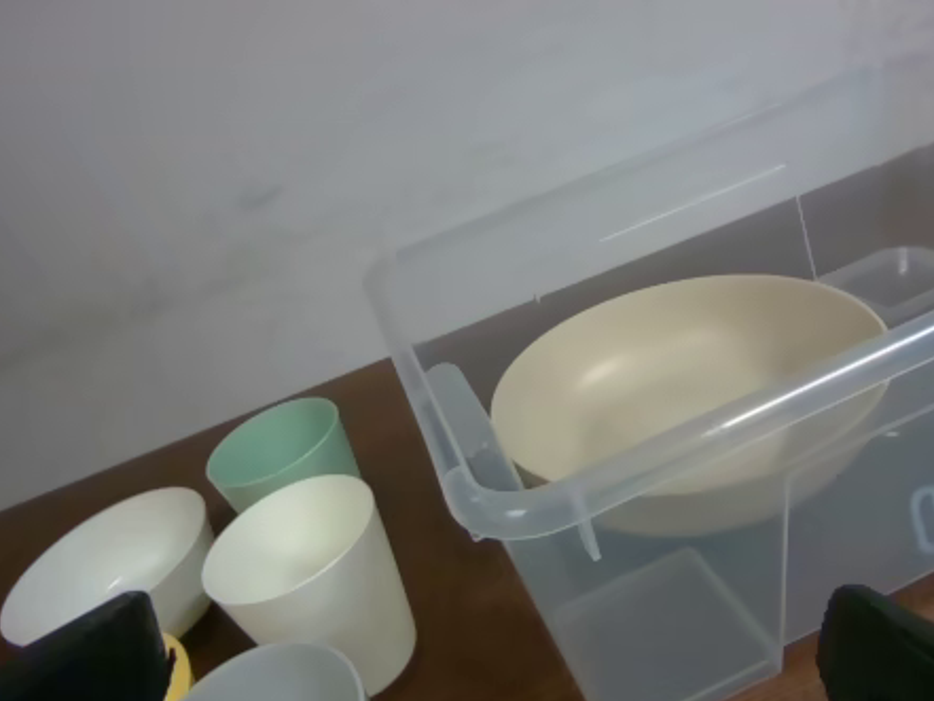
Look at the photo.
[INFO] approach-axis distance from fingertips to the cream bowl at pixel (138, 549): 27.7 cm.
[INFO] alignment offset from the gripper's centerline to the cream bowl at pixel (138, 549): 23.3 cm left, 21.8 cm down.
